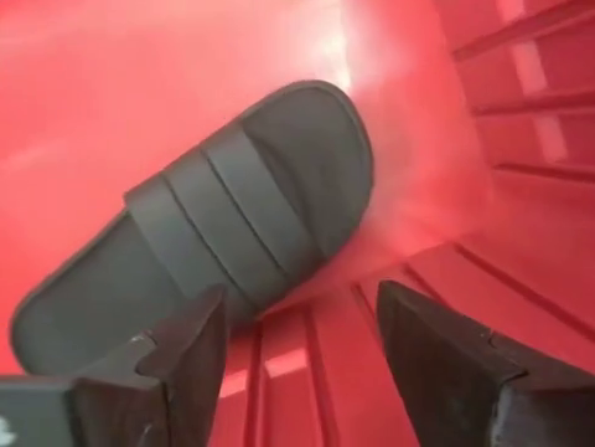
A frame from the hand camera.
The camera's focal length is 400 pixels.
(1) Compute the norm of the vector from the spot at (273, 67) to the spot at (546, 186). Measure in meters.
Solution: I get 0.150 m.
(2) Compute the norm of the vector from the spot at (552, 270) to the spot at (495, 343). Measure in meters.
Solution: I get 0.133 m.
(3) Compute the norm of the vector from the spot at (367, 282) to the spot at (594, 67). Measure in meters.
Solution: I get 0.139 m.
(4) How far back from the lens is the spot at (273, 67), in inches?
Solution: About 8.9 in.
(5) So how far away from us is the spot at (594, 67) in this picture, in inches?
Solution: The spot at (594, 67) sits about 5.8 in away.
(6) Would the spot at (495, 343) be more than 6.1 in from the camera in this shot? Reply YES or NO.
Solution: NO
